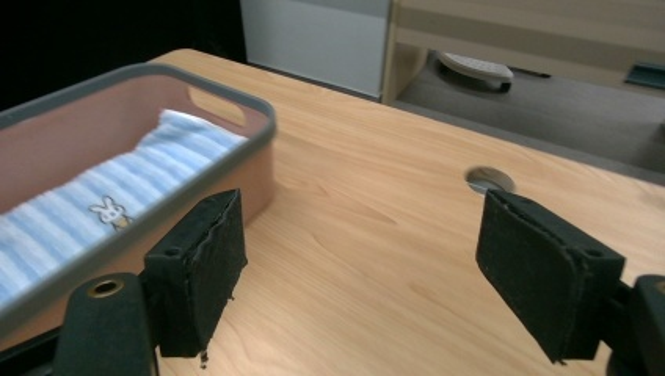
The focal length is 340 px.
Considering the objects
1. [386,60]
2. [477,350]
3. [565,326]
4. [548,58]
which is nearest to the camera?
[565,326]

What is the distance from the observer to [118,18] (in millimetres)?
1199

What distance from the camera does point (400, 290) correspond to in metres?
0.26

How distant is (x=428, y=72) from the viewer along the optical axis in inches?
72.63

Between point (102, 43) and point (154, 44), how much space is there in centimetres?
17.1

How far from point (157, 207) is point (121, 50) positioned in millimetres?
1363

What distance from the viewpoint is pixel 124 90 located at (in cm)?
34.1

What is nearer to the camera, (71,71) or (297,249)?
(297,249)

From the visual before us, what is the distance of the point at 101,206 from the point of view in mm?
288

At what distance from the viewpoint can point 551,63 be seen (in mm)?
1140

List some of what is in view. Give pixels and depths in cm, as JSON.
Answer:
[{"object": "basket", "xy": [259, 168], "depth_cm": 27.8}]

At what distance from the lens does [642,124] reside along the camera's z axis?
1.50m

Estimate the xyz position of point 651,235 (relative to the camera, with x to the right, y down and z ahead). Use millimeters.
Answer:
(284, 43, 301)

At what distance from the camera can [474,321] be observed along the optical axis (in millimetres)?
242

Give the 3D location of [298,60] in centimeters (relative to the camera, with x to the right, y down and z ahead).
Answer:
(-15.4, -59.3, 158.5)

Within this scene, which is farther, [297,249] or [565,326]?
[297,249]

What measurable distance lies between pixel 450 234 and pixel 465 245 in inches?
0.59

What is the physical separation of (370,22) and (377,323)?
1314mm
